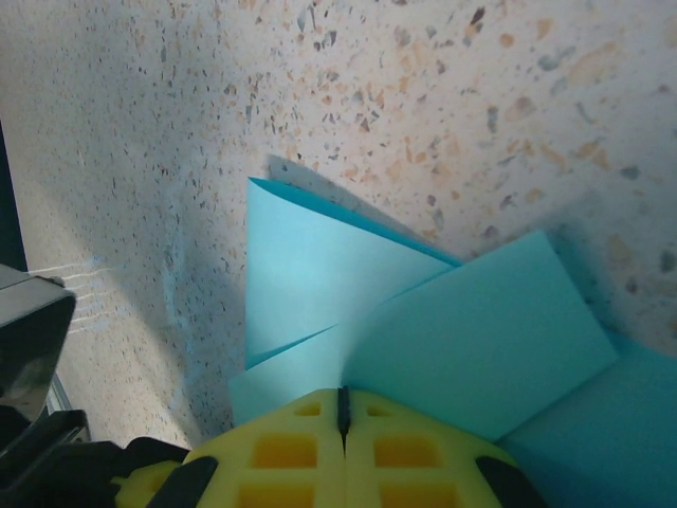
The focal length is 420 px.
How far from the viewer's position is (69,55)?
216 millimetres

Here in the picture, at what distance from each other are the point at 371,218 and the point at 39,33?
0.955 ft

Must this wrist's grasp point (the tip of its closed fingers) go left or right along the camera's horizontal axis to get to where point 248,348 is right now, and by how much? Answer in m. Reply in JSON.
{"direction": "left", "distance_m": 0.028}

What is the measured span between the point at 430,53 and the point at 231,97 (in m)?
0.063

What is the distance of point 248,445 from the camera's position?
6.7cm

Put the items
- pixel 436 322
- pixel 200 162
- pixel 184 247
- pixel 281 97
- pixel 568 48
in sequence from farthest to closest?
pixel 184 247, pixel 200 162, pixel 281 97, pixel 436 322, pixel 568 48

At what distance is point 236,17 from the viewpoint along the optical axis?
102 mm

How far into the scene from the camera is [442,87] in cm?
6.5

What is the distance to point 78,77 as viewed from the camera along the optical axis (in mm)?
211

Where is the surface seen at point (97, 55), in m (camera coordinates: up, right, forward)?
(0.090, -0.108, 0.182)

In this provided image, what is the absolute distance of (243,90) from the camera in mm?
105

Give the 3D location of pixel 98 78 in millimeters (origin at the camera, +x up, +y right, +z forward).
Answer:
(82, -110, 187)

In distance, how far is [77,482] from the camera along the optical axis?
0.118 m

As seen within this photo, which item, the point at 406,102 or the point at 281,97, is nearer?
the point at 406,102

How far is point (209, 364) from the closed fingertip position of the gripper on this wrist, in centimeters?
7.7

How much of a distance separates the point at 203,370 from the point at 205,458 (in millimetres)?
101

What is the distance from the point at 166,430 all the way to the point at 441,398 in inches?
7.14

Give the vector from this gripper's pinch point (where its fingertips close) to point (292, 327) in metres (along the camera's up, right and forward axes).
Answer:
(0.018, -0.013, 0.009)

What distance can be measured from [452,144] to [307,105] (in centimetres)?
3.7

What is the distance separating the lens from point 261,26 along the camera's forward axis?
0.095 metres

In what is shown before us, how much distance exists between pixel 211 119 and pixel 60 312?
68 mm

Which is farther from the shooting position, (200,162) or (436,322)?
(200,162)

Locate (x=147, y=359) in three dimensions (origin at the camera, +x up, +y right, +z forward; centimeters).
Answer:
(-5.1, -9.8, 20.9)

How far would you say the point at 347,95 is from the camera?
0.080 m

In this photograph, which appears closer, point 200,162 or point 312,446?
point 312,446

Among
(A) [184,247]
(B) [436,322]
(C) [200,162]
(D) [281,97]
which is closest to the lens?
(B) [436,322]

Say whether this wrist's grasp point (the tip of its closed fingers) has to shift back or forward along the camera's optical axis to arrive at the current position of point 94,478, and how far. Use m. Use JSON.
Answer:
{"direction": "forward", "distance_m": 0.027}
